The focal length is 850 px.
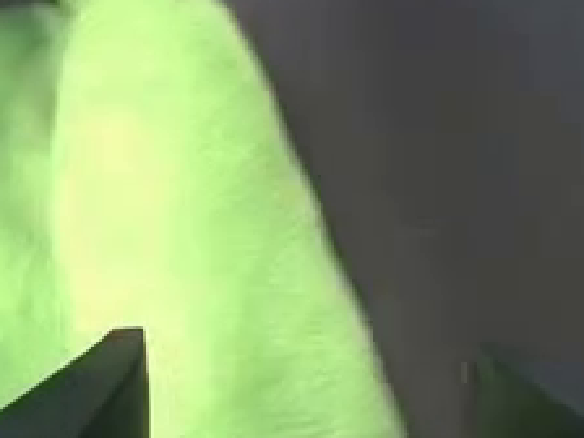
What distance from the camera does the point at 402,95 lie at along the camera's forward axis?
21.0cm

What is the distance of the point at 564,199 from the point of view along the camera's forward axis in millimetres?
195

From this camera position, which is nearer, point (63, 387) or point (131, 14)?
point (63, 387)

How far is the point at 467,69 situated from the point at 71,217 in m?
0.103

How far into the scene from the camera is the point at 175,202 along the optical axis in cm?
16.6

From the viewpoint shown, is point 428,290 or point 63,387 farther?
point 428,290

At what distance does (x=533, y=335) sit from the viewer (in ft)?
0.603

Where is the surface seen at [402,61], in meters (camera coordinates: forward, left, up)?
(0.214, -0.027, 0.039)

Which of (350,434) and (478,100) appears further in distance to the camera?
(478,100)

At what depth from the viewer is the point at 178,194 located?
166mm

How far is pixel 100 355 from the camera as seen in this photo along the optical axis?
93 millimetres

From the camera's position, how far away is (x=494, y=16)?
8.50 inches

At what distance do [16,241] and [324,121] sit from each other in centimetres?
8.0

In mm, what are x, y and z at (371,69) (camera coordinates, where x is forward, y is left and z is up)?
(214, -19, 38)

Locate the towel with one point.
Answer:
[149, 280]

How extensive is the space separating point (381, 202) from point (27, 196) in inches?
3.34

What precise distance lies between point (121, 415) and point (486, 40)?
158 mm

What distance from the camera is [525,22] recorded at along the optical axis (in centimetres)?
21.4
